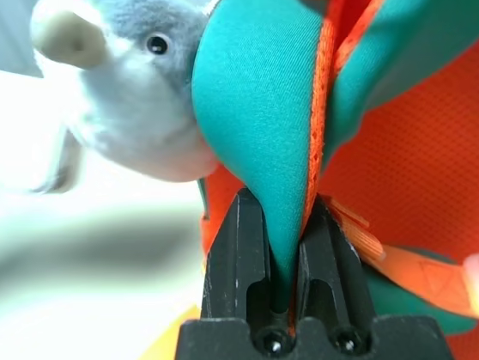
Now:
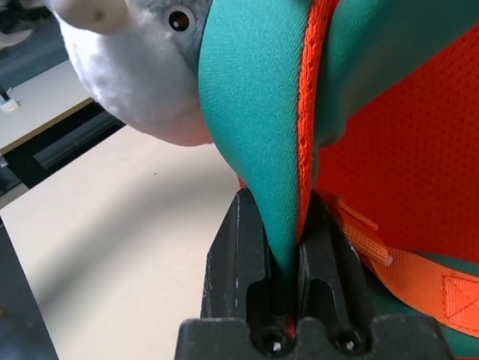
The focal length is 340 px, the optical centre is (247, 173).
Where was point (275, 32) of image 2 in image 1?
moved
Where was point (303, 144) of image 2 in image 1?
moved
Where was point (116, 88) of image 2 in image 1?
moved
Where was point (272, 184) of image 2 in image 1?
moved
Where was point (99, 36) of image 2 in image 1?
moved
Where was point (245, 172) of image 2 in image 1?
moved
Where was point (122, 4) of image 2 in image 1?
moved
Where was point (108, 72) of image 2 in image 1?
moved
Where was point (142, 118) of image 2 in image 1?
moved
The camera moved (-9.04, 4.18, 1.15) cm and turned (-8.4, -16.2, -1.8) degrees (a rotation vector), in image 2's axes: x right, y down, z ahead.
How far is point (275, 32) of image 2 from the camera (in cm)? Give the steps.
Match in image 1: it moved, so can't triangulate
Depth ≈ 8.3 cm
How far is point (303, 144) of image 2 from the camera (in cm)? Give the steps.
Match in image 1: it moved, so can't triangulate
Depth ≈ 8.4 cm
